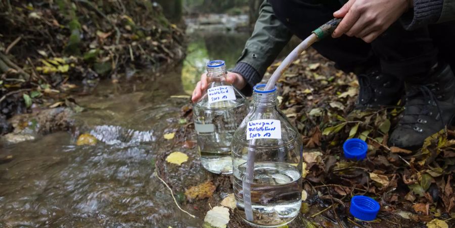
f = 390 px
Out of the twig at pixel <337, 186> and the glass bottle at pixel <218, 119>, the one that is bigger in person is the glass bottle.
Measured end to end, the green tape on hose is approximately 4.9cm.
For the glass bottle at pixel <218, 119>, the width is 10.2cm.
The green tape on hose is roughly 1.9cm across.
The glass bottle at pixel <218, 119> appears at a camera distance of 83.3cm.
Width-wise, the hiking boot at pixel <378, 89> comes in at 10.5cm.
